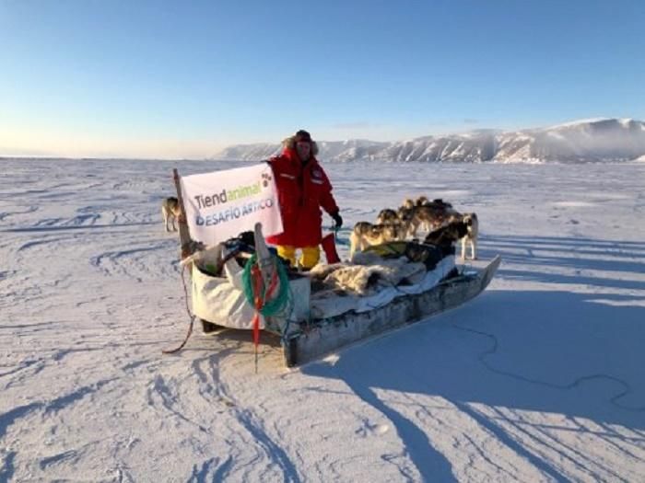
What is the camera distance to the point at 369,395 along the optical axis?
3.07 m

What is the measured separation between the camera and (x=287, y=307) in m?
3.33

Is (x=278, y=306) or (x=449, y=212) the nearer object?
(x=278, y=306)

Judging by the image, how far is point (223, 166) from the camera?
40.2 meters

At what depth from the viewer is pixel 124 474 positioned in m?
2.27

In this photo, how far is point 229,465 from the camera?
93.4 inches

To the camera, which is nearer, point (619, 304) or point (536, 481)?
point (536, 481)

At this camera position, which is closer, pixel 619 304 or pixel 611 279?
pixel 619 304

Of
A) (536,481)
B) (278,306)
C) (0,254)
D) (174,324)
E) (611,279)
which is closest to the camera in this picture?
(536,481)

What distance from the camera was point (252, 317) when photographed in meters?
3.38

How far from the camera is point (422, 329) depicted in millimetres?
4141

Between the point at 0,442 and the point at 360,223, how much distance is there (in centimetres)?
524

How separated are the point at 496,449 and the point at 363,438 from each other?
2.06 ft

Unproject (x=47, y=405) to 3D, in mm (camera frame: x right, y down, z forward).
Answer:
(-1468, 875, 2867)

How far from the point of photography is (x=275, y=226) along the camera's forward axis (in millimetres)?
4219

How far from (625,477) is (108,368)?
2865 mm

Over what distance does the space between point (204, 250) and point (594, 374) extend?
266cm

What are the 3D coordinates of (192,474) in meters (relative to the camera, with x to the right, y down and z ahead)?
(-0.56, 1.00, 2.29)

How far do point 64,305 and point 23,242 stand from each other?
155 inches

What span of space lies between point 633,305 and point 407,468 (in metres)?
3.52

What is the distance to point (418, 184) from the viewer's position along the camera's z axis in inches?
863

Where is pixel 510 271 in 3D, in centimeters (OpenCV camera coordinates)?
(225, 36, 641)

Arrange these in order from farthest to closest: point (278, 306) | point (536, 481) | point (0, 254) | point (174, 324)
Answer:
point (0, 254)
point (174, 324)
point (278, 306)
point (536, 481)
